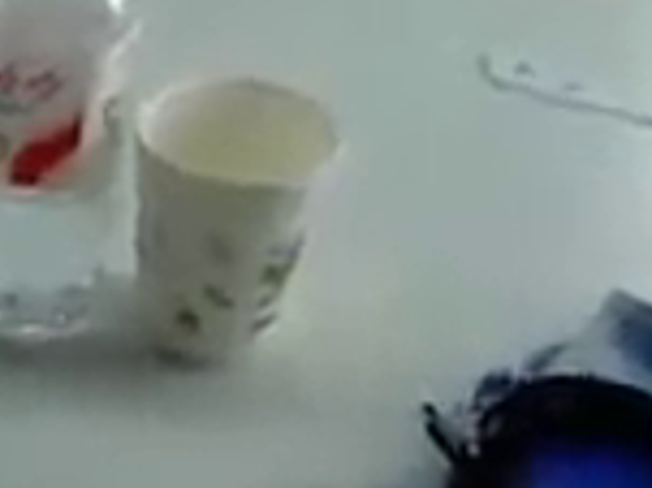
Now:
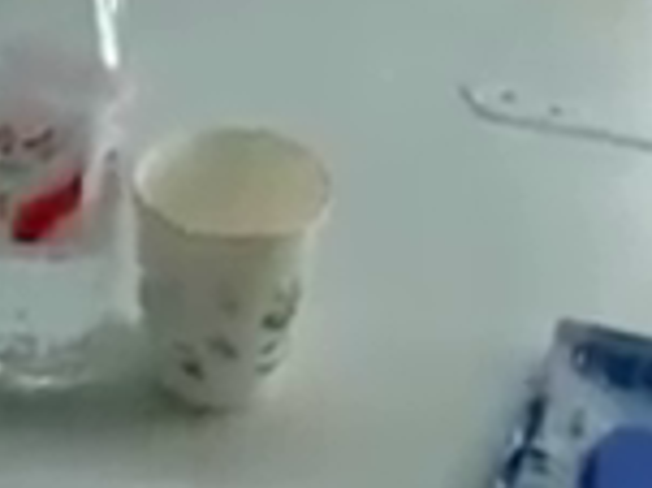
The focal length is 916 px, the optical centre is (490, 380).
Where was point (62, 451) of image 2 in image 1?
[52, 400]
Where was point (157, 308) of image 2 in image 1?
[155, 258]
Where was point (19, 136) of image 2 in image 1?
[21, 76]
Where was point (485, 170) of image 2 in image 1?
[498, 142]
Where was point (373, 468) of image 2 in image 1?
[368, 429]
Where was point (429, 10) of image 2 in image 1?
out of view
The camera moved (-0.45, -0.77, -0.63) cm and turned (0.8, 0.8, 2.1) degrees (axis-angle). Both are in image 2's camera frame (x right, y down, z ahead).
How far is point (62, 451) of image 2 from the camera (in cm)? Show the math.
In image 1: (52, 400)
Lens distortion: too large to triangulate
Depth: about 27.1 cm
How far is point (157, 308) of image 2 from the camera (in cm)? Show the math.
In image 1: (155, 258)
Lens distortion: too large to triangulate
Depth: about 27.9 cm
